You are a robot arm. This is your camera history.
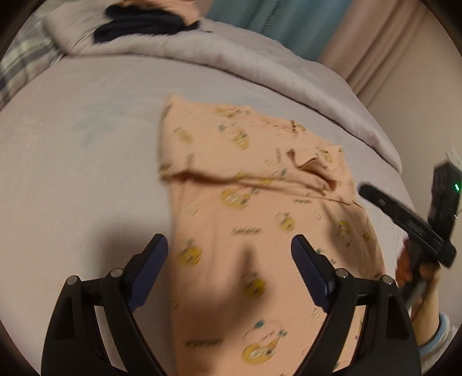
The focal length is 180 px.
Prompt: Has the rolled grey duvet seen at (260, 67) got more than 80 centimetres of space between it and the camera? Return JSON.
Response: {"answer": false}

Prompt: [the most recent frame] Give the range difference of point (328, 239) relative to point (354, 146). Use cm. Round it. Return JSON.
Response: {"answer_cm": -23}

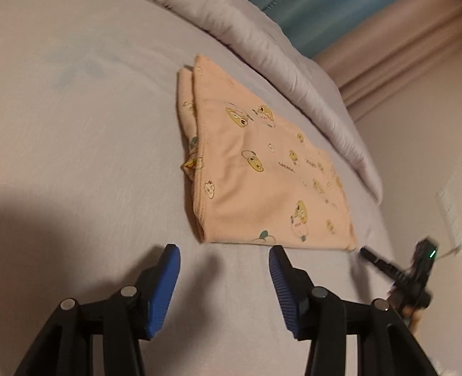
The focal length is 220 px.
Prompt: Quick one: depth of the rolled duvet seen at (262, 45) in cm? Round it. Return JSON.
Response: {"answer_cm": 40}

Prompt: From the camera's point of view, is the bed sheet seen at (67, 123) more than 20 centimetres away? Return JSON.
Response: {"answer": false}

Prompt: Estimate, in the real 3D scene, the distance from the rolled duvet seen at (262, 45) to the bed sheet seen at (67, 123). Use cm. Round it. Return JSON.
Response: {"answer_cm": 43}

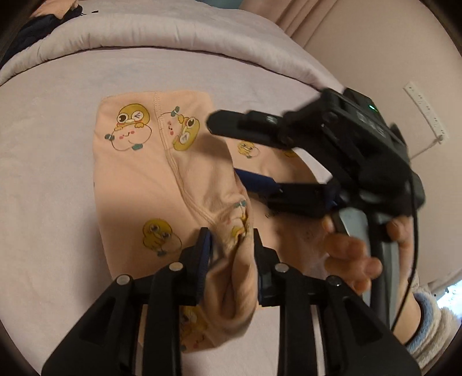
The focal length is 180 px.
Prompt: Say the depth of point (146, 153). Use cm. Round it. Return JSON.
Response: {"answer_cm": 14}

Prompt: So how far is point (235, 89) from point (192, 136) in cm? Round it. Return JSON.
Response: {"answer_cm": 19}

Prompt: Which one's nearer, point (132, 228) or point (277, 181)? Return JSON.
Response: {"answer": "point (132, 228)"}

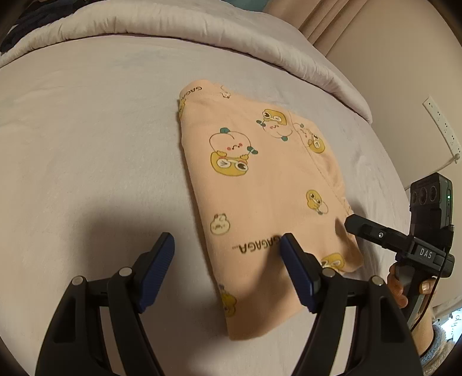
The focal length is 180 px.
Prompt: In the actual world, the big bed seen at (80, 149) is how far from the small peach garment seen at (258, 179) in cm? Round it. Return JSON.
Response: {"answer_cm": 15}

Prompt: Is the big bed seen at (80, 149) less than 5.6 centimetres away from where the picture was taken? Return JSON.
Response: {"answer": false}

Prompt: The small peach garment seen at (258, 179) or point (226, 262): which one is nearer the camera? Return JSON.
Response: {"answer": "point (226, 262)"}

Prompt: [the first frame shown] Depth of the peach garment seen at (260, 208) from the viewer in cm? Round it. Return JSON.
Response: {"answer_cm": 20}

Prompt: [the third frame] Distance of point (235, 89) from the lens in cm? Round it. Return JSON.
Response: {"answer_cm": 28}

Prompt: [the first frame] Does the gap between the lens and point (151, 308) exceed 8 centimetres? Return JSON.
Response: {"answer": true}

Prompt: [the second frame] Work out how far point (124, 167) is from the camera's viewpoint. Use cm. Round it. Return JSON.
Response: {"answer_cm": 14}

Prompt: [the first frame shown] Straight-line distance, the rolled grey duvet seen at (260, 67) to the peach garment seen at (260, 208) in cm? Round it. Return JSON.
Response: {"answer_cm": 37}

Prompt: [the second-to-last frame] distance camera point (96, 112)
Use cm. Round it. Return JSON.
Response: {"answer_cm": 16}

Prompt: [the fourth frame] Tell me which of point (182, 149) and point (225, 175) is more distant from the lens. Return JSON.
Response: {"answer": "point (182, 149)"}

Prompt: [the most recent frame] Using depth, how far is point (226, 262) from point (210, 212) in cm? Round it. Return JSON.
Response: {"answer_cm": 3}

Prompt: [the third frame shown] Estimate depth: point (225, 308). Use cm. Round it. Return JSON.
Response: {"answer_cm": 9}

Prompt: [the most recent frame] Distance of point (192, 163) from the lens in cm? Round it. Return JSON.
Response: {"answer_cm": 14}

